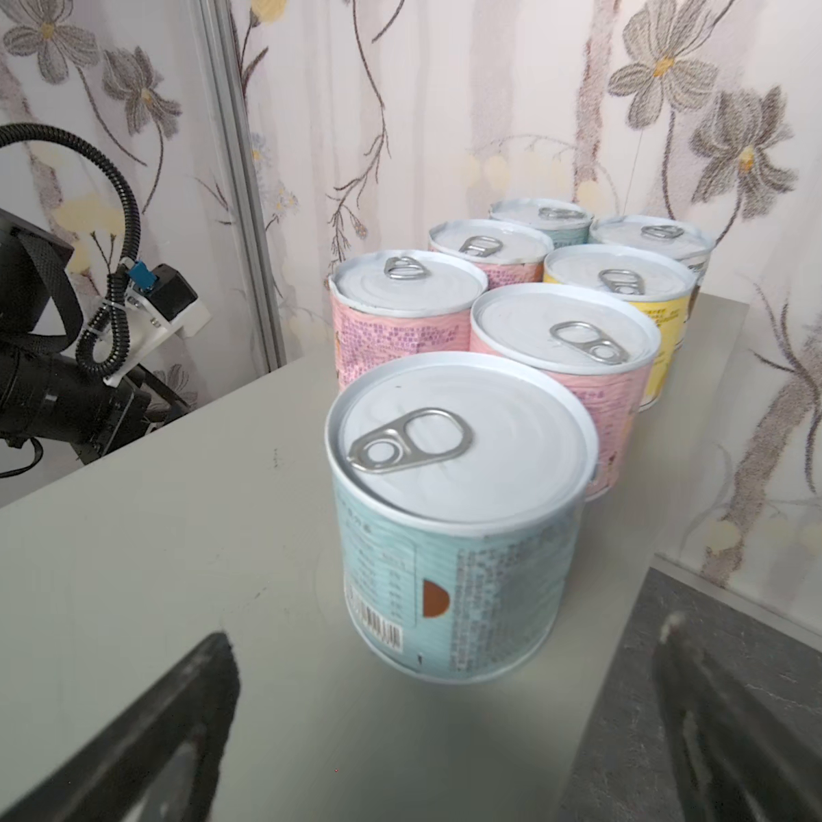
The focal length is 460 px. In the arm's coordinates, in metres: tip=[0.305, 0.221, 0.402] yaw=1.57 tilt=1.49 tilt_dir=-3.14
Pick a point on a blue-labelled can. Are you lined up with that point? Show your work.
Blue-labelled can: pixel (456, 519)
Going straight down, the gripper lands at: (435, 769)
Offset right in the image ~ 0.003 m
Offset up in the image ~ 0.022 m
Image right, in the arm's axes = (cos(yaw), sin(yaw)) = (cos(1.57), sin(1.57)) = (0.001, 1.000)
Image up, in the arm's axes = (-sin(yaw), cos(yaw)) = (-1.000, 0.001)
Move = offset right * image right + offset up * image up = 0.003 * (0.001, 1.000) + 0.022 * (-1.000, 0.001) = (-0.022, 0.003) m
Target = tip + move = (0.305, 0.221) + (-0.022, 0.003) = (0.283, 0.224) m
Distance to move = sqrt((-0.022)**2 + 0.003**2) = 0.022 m
Lined up (within 0.02 m)? 0.022 >= 0.02, so no
